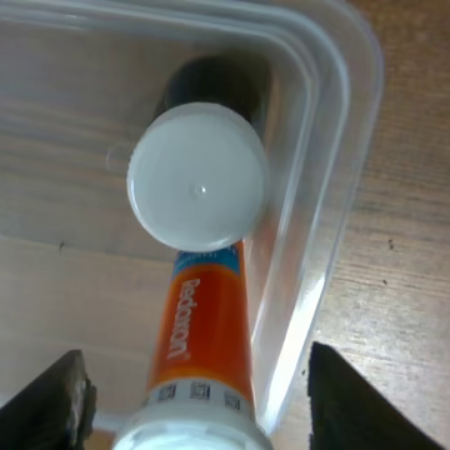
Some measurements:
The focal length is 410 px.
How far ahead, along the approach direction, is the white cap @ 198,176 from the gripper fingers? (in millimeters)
5 mm
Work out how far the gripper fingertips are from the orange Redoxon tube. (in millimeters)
13 mm
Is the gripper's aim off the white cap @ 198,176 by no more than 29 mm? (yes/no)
no
